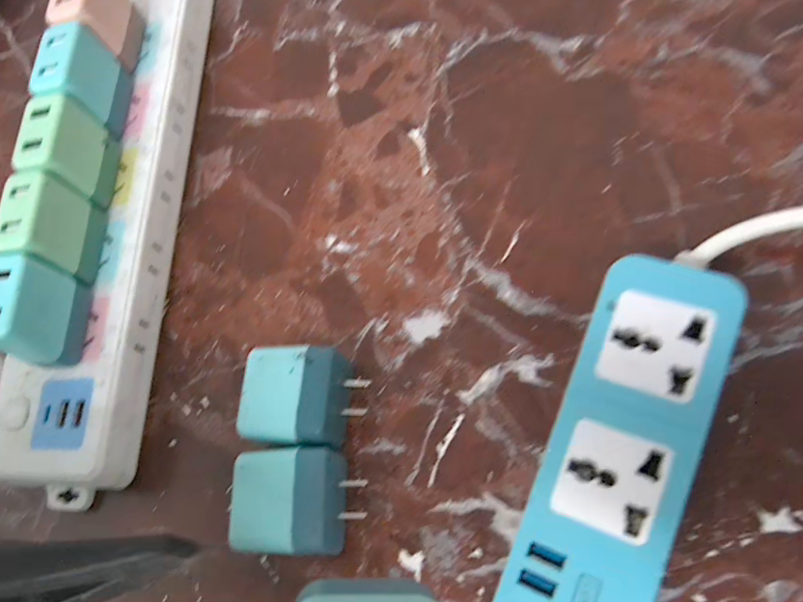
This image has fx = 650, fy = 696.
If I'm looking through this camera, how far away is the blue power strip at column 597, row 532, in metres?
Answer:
About 0.230 m
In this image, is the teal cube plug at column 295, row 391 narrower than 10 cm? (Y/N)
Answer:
Y
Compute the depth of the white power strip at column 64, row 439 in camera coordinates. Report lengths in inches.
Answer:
About 12.8 in
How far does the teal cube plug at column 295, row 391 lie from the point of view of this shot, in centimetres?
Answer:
About 29.1 cm
